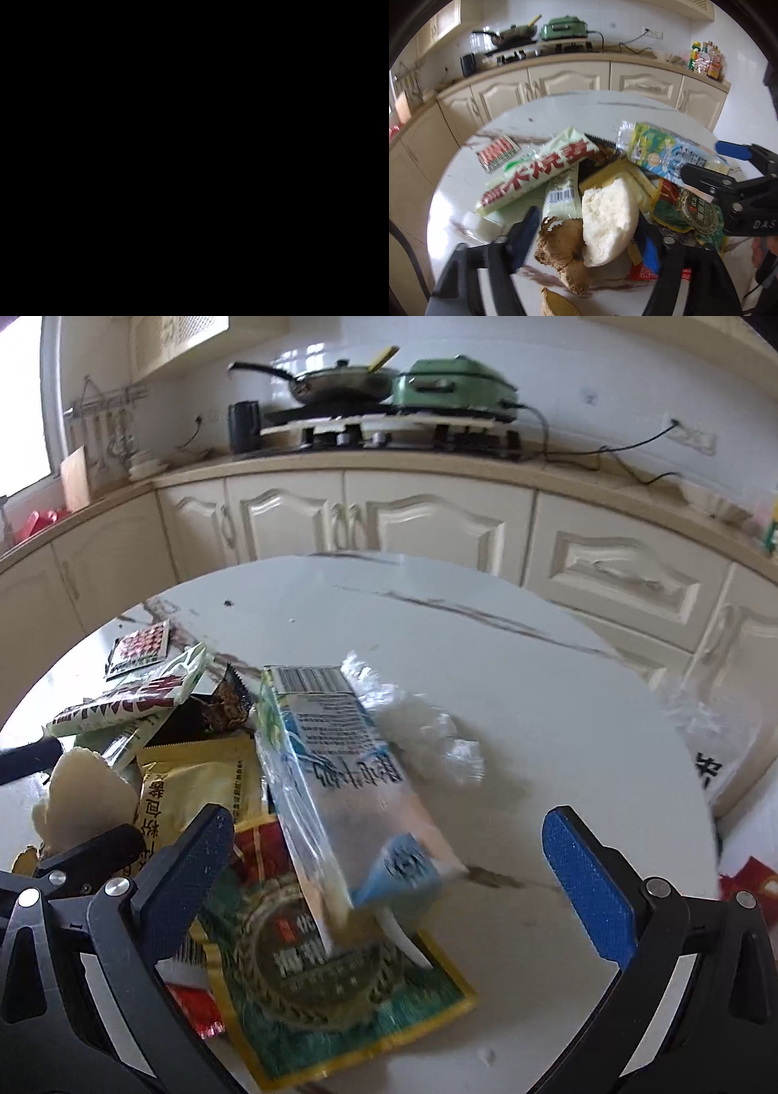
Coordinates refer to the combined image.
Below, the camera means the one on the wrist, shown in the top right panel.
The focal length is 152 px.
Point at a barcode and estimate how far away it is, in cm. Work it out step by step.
Location: (562, 195)
Edge pixels: (547, 198), (574, 194)
Size in the image = sqrt((574 - 547)**2 + (198 - 194)**2) = 27 px
Actual size ~ 2.9 cm
Depth = focal length * actual size / size in the image = 152 * 2.9 / 27 = 16.3 cm
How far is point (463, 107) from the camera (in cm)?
72.9
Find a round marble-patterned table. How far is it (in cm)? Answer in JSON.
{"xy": [574, 109], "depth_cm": 32.7}
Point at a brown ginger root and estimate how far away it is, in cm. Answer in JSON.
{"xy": [569, 243], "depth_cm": 11.2}
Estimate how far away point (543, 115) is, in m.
0.315
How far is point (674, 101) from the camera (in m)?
0.660
